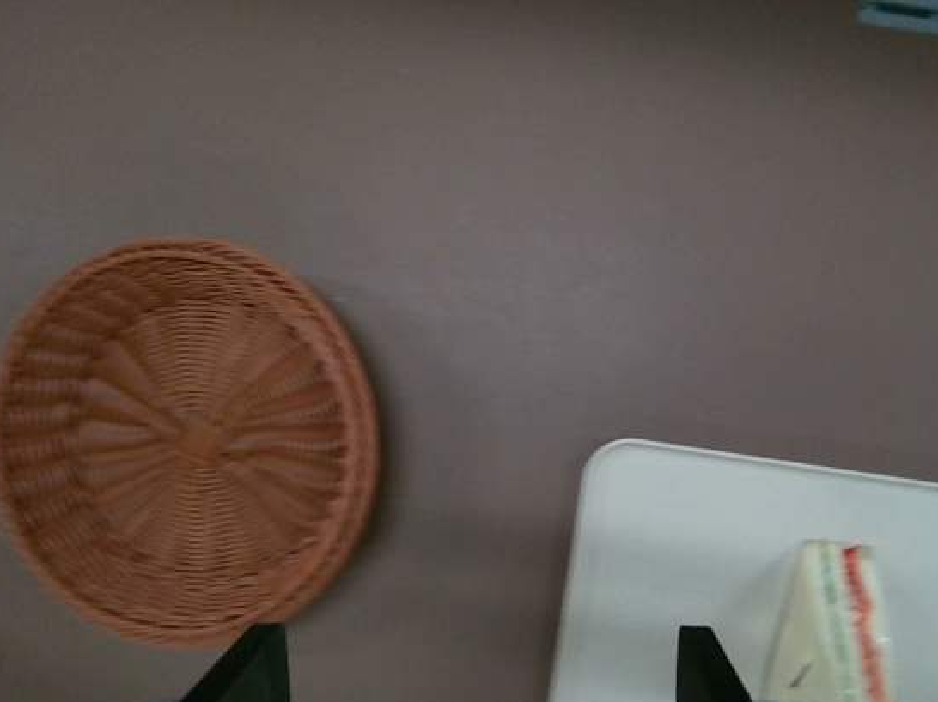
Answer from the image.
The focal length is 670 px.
> tcp to the sandwich along the approach axis, how far
26.9cm
> Identify whether the sandwich is left or right of the gripper in the image.
right
> Which side would I find the reddish-brown wicker basket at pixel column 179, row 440 on relative to my fingers, left or right?
left
> how much left or right till im lined up with the cream tray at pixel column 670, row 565
11.6cm right
> If the gripper moves 46cm in the direction it points, is it still short of the reddish-brown wicker basket, or not?
no
